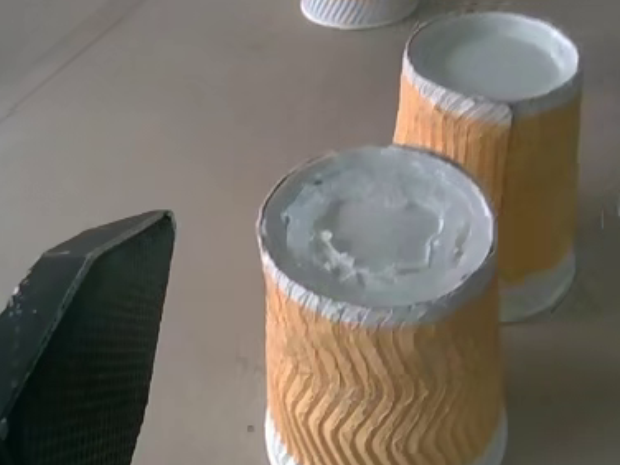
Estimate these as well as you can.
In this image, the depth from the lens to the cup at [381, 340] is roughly 13.9 centimeters.
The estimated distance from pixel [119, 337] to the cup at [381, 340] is 7.1 centimeters.
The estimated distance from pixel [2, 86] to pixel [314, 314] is 31.3 centimeters.
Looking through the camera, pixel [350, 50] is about 36.3 centimeters away.
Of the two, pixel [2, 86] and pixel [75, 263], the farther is pixel [2, 86].
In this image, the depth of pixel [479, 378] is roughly 15.7 centimeters.
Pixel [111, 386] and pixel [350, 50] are 31.2 centimeters apart.
